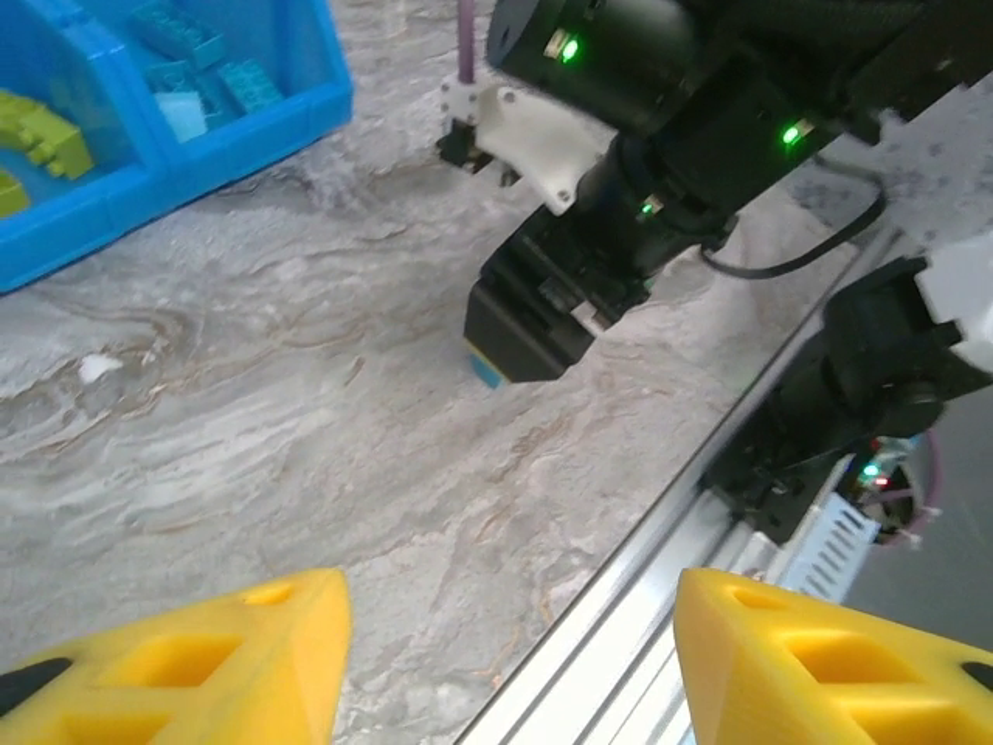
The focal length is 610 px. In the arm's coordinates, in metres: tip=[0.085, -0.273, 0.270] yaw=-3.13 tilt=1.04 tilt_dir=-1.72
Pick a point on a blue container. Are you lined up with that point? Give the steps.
Blue container: pixel (84, 58)
Where the gripper would land if it went straight down: (382, 711)
Offset right in the image ≈ -0.205 m
Offset up in the image ≈ 0.301 m
Image right, in the arm's axes = (cos(yaw), sin(yaw)) = (cos(-3.13), sin(-3.13)) = (-1.000, -0.012)
Image up, in the arm's axes = (-sin(yaw), cos(yaw)) = (0.012, -1.000)
Move = offset right × image right + offset up × image up = -0.205 × (-1.000, -0.012) + 0.301 × (0.012, -1.000) = (0.209, -0.299) m
Goal = tip + move = (0.085, -0.273) + (0.209, -0.299) = (0.294, -0.572) m
Distance to move = √(0.209² + (-0.299)²) = 0.365 m
Lined up (within 0.02 m)? 0.365 ≥ 0.02, so no
